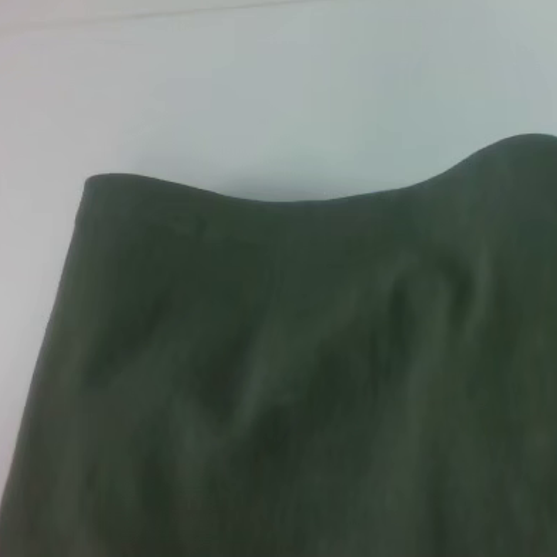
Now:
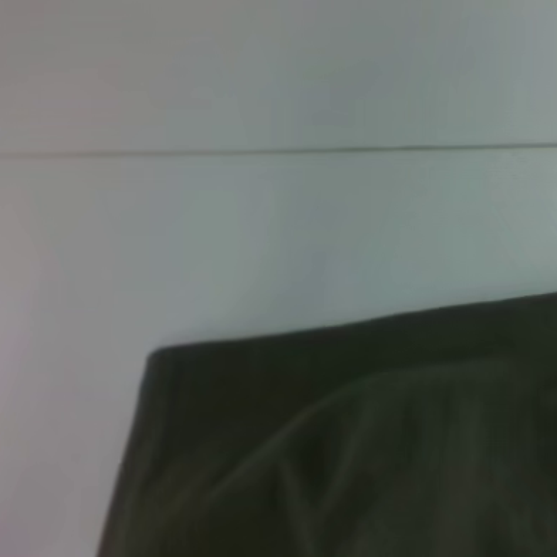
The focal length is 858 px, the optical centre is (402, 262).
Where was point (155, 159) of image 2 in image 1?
[195, 19]
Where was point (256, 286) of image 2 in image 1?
[302, 140]
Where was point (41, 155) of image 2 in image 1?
[78, 24]
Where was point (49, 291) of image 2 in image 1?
[86, 159]
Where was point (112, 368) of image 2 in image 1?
hidden
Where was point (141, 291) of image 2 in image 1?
[180, 153]
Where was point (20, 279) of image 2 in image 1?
[57, 148]
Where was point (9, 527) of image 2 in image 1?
hidden
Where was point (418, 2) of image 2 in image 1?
out of view
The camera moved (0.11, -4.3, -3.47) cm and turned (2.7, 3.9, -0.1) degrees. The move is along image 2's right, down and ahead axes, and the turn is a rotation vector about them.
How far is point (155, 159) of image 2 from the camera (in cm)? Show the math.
Same point in image 1: (195, 19)
Lens distortion: small
Corrected for the turn = (195, 19) rotated by (-2.7, -3.9, 0.1) degrees = (135, 58)
Shift in y = 58 - 159 = -101 px
Pixels from centre = 58 - 262 = -204 px
Depth = (focal length × move down - pixels from centre × move ahead) / shift = (858 × (-4.3) - (-204) × (-3.47)) / (-101) = (-3689.4 - 707.88) / (-101) = -4397.28 / (-101) = 43.5 cm
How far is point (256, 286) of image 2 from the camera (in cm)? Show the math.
Same point in image 1: (302, 140)
Lens distortion: small
Corrected for the turn = (302, 140) rotated by (-2.7, -3.9, 0.1) degrees = (243, 180)
Shift in y = 180 - 286 = -106 px
Pixels from centre = 180 - 262 = -82 px
Depth = (focal length × move down - pixels from centre × move ahead) / shift = (858 × (-4.3) - (-82) × (-3.47)) / (-106) = (-3689.4 - 284.54) / (-106) = -3973.94 / (-106) = 37.5 cm
